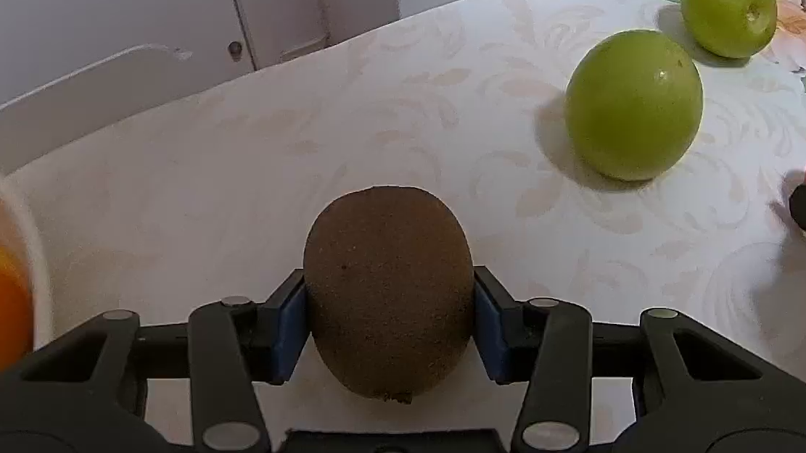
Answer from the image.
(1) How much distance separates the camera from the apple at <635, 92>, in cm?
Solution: 16.6 cm
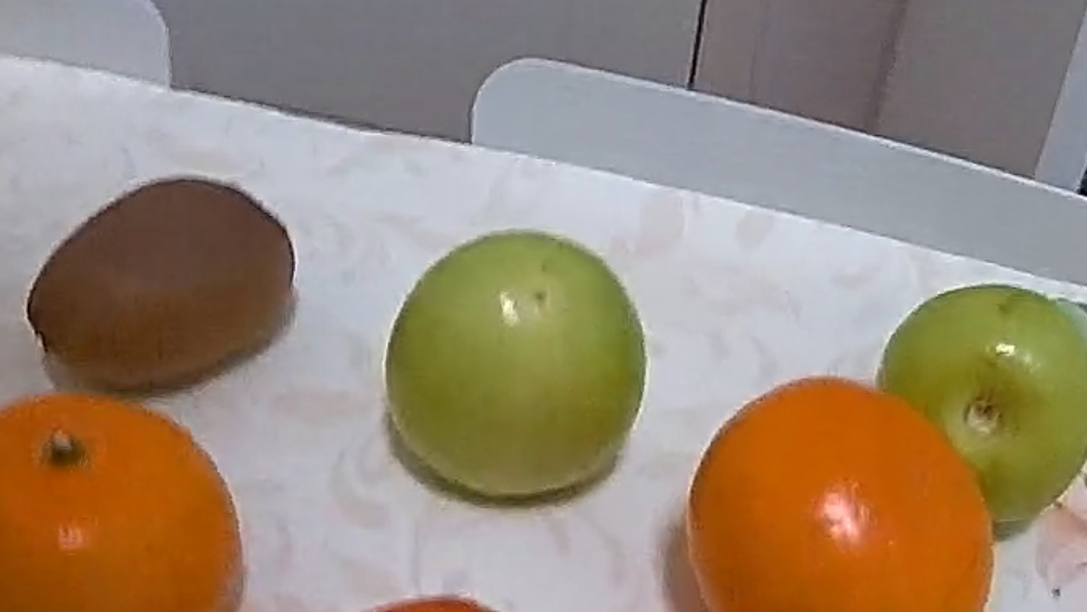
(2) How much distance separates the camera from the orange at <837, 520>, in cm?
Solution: 19.8 cm
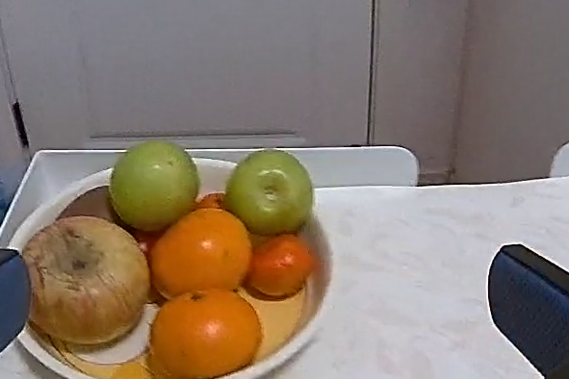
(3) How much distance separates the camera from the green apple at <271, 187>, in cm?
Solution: 41.7 cm
